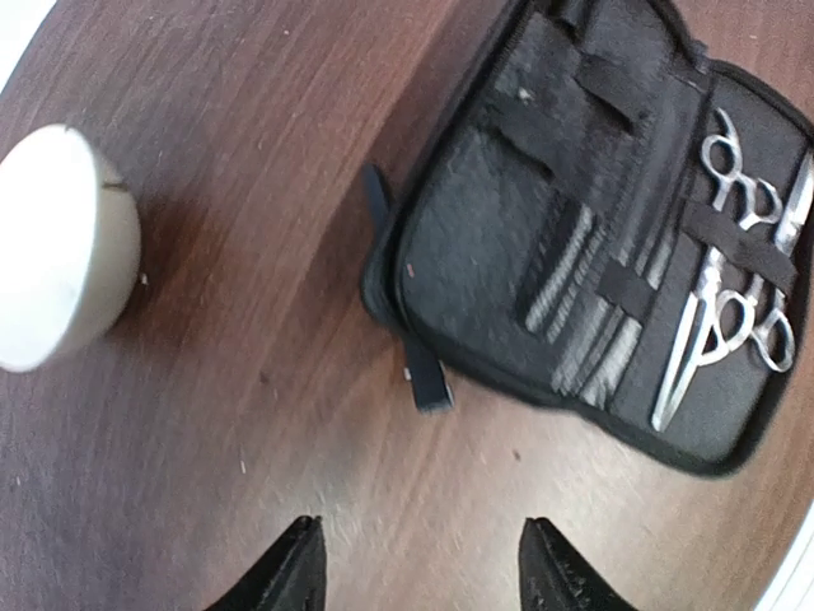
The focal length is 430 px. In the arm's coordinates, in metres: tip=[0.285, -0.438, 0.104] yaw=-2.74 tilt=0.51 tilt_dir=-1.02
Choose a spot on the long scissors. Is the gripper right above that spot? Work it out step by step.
Long scissors: at (691, 355)
Spot straight below the gripper: (439, 453)
Gap right in the image ≈ 0.117 m
Gap up in the image ≈ 0.043 m
Image right, in the arm's axes = (cos(yaw), sin(yaw)) = (cos(-2.74), sin(-2.74)) = (-0.920, -0.391)
Image up, in the arm's axes = (-sin(yaw), cos(yaw)) = (0.391, -0.920)
Move = gap right * image right + gap up * image up = 0.117 * (-0.920, -0.391) + 0.043 * (0.391, -0.920) = (-0.091, -0.085) m
Target = tip + move = (0.285, -0.438) + (-0.091, -0.085) = (0.194, -0.523) m
Length of the move = sqrt((-0.091)^2 + (-0.085)^2) = 0.125 m
Lined up (within 0.02 m)? 0.125 >= 0.02, so no
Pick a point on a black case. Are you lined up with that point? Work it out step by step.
Black case: at (578, 120)
Spot straight below the gripper: (439, 453)
Gap right in the image ≈ 0.058 m
Gap up in the image ≈ 0.139 m
Image right, in the arm's axes = (cos(yaw), sin(yaw)) = (cos(-2.74), sin(-2.74)) = (-0.920, -0.391)
Image up, in the arm's axes = (-sin(yaw), cos(yaw)) = (0.391, -0.920)
Move = gap right * image right + gap up * image up = 0.058 * (-0.920, -0.391) + 0.139 * (0.391, -0.920) = (0.001, -0.151) m
Target = tip + move = (0.285, -0.438) + (0.001, -0.151) = (0.286, -0.589) m
Length of the move = sqrt(0.001^2 + (-0.151)^2) = 0.151 m
Lined up (within 0.02 m)? 0.151 >= 0.02, so no
